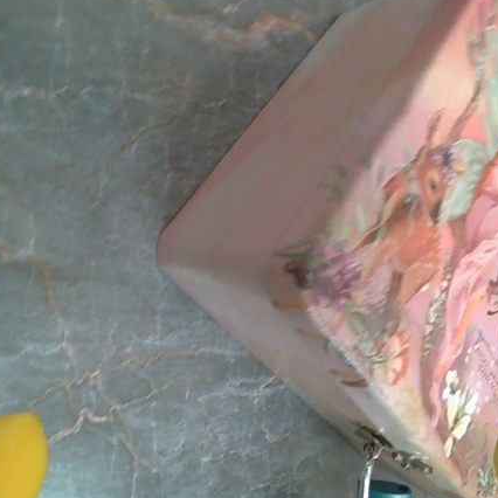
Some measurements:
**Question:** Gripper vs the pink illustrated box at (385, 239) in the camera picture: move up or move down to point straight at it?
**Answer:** Up

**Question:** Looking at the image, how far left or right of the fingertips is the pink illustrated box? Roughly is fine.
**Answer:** Right by 36 mm

